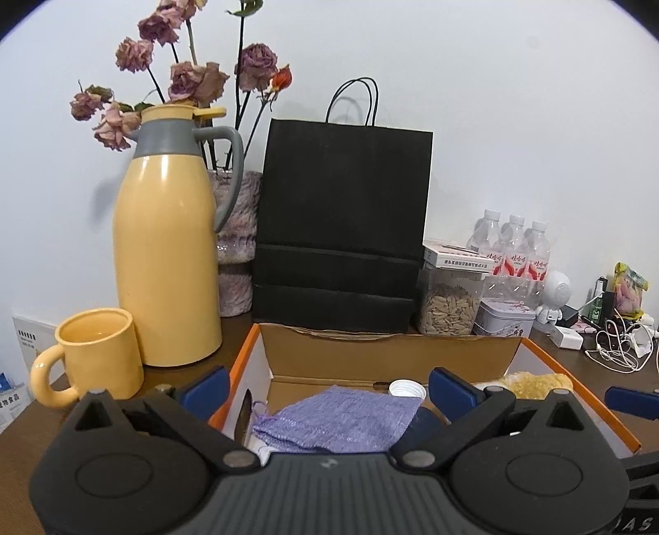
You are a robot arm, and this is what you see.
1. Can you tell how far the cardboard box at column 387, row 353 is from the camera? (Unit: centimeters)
32.9 cm from the camera.
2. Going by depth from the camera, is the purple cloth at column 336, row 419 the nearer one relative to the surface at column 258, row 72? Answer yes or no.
yes
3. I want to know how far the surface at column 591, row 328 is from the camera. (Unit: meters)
The camera is 0.543 m from the surface at column 591, row 328.
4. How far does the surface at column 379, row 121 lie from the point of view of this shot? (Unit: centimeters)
49.2 cm or so.
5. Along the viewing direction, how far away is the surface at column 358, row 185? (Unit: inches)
It's 16.9 in away.
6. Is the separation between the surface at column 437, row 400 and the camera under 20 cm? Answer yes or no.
yes
